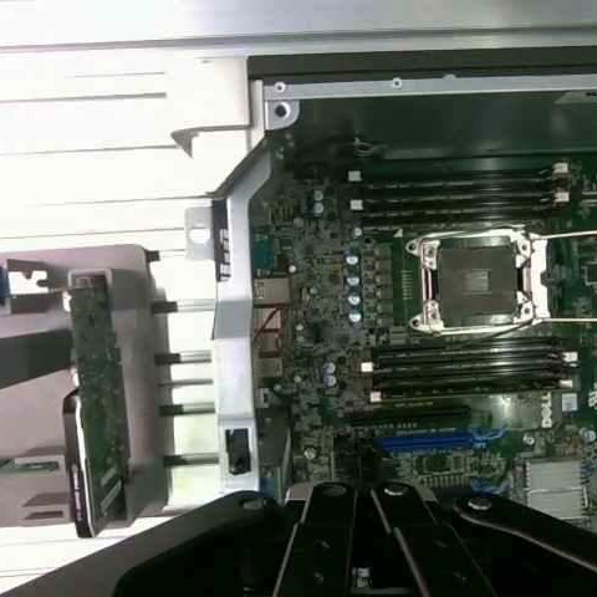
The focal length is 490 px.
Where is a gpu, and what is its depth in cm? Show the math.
Pixel: (98, 401)
Edges: (86, 276), (102, 529)
Apparent size = √((102 - 86)² + (529 - 276)²) = 254 px
Real size ≈ 16.4 cm
Distance from the camera = focal length × real size / apparent size = 490 × 16.4 / 254 = 31.6 cm
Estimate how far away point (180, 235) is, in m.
0.373
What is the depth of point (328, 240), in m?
0.358
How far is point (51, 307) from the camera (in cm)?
36.6
